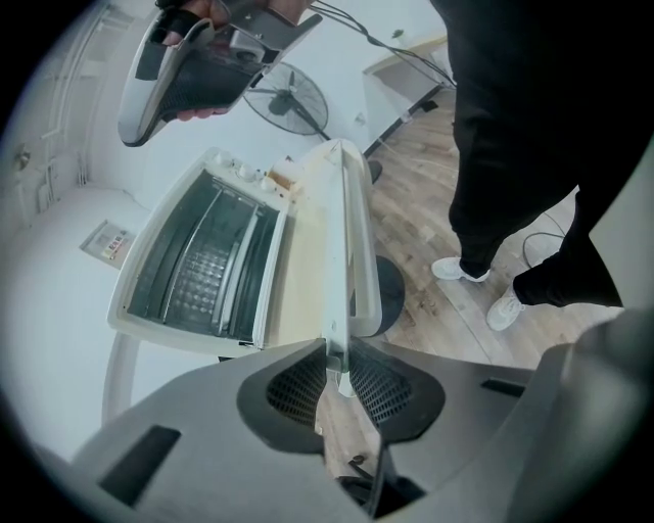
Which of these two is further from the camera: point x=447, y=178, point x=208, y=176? Point x=447, y=178 sits farther back.
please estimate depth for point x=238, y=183 It's about 30.9 cm away.
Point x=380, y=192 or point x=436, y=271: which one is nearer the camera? Pretty sure it's point x=436, y=271.
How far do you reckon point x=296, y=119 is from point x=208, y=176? Roughly 119.5 cm in a straight line.
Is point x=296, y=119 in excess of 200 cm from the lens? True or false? False
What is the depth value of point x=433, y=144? It's about 97.8 cm away.
